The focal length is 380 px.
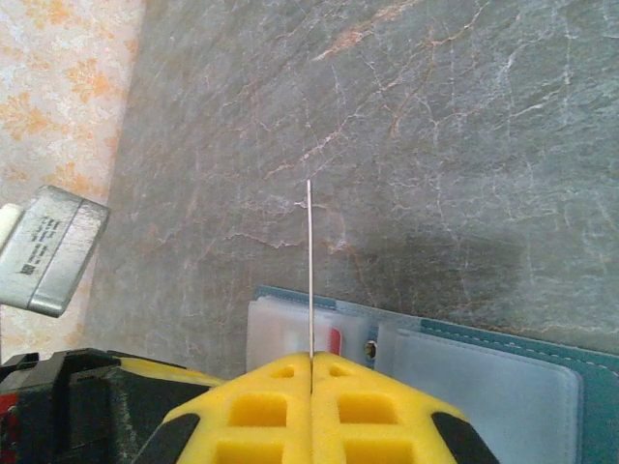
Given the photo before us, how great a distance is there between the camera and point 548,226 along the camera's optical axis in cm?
10.9

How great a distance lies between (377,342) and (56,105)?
54.0cm

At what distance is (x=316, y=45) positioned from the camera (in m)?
0.202

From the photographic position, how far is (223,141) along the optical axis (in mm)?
263

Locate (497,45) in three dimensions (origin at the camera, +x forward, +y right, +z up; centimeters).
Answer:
(12.9, 6.3, 6.3)

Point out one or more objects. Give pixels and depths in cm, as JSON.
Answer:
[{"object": "snap", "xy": [369, 348], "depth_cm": 14.5}, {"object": "red strip", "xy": [335, 340], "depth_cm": 15.1}]

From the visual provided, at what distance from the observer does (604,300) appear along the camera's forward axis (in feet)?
0.320

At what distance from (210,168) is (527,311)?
0.223 metres

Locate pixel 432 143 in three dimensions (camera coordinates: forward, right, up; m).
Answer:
(0.142, 0.045, 0.032)

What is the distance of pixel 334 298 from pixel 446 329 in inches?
2.18

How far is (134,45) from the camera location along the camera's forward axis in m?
0.538

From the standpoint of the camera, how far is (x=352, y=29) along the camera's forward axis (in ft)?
0.602

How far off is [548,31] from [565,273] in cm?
7.5

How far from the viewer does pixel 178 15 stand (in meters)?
0.375

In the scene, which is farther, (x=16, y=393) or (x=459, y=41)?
(x=459, y=41)

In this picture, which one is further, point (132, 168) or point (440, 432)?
point (132, 168)

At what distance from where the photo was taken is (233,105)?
260 mm

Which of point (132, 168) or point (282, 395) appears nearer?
point (282, 395)
